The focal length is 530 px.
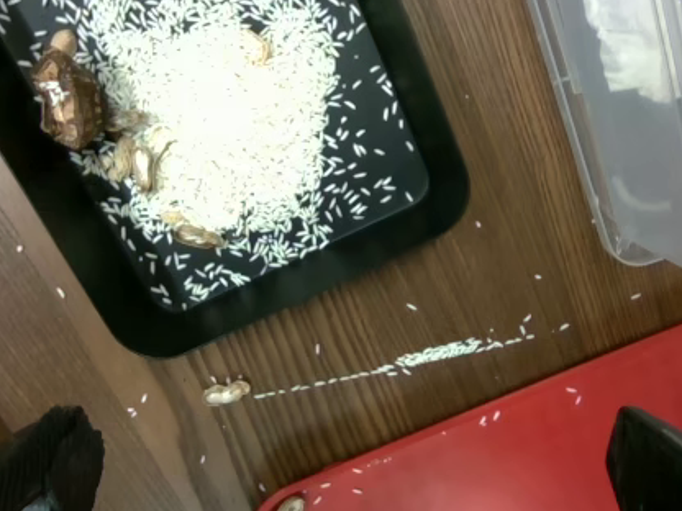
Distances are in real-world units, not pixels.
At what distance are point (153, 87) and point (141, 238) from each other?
78mm

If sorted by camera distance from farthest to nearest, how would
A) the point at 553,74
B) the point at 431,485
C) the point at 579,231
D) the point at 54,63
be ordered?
the point at 431,485
the point at 579,231
the point at 553,74
the point at 54,63

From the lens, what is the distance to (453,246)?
11.96 inches

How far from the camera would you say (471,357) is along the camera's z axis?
323 millimetres

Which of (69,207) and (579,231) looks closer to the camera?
(69,207)

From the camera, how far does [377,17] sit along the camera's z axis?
0.262 meters

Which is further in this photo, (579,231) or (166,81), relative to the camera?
(579,231)

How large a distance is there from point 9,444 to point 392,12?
0.764 ft

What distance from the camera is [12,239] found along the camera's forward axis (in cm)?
28.4

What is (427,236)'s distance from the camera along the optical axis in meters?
0.271

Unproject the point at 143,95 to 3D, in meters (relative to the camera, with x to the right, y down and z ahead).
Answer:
(-0.099, -0.080, 0.266)

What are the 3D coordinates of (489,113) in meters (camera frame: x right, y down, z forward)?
(0.081, -0.077, 0.287)

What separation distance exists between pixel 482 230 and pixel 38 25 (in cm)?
25.1

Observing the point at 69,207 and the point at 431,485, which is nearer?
the point at 69,207

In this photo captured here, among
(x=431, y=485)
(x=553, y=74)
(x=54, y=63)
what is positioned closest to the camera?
(x=54, y=63)

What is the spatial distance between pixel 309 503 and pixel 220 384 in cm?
9.7

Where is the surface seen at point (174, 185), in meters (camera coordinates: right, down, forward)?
(-0.087, -0.036, 0.279)

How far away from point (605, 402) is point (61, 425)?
33.6 cm

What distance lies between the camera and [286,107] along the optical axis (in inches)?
10.75

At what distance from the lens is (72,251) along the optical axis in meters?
0.255

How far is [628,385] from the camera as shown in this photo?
33.4 centimetres

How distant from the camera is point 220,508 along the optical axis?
0.335 m

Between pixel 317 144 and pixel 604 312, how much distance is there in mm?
202
